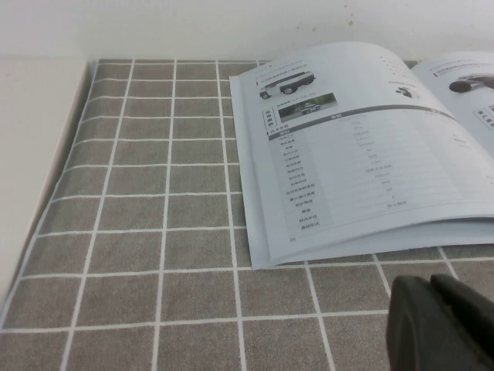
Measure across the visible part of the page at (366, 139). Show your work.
Real size ~ 18.4 cm
Opposite edges: (253, 162), (456, 121)
Apparent size = sqrt((456 - 253)**2 + (162 - 121)**2) = 207 px
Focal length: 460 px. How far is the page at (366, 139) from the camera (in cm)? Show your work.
Depth = focal length * real size / apparent size = 460 * 18.4 / 207 = 40.9 cm
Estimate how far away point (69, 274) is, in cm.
31.6
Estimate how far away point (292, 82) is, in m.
0.493
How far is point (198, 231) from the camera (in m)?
0.347
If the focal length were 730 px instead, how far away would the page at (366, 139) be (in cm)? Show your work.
Depth = focal length * real size / apparent size = 730 * 18.4 / 207 = 64.9 cm
